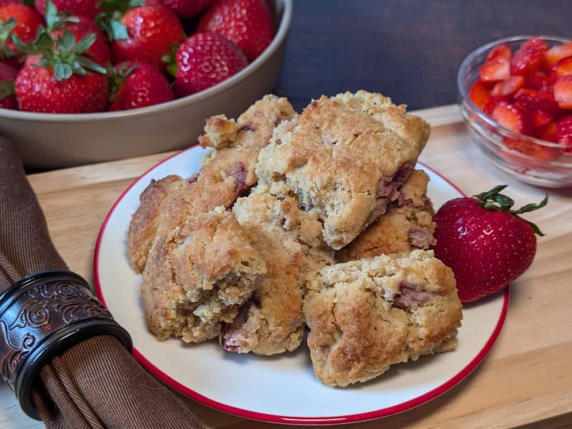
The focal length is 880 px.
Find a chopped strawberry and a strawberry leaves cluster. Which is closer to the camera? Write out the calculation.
Chopped strawberry: at (537, 100), depth ≈ 45.2 cm
Strawberry leaves cluster: at (507, 205), depth ≈ 37.7 cm
Depths: 37.7 < 45.2
Answer: strawberry leaves cluster
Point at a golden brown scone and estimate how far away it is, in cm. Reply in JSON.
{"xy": [211, 175], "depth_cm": 38.6}
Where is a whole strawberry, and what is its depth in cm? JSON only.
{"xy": [485, 242], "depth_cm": 37.0}
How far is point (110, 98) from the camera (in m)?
0.474
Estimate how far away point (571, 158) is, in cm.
43.6
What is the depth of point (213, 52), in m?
0.475
